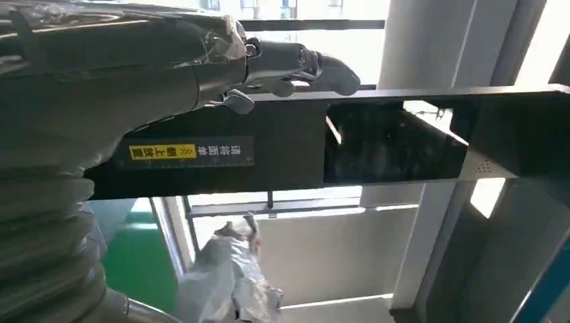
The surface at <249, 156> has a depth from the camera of 0.41 m.
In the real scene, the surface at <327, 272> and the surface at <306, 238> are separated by 0.50 m, point to point.
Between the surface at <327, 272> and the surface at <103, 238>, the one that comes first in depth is the surface at <103, 238>.
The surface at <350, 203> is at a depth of 2.73 m.
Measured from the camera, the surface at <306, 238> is 2.67 m away.
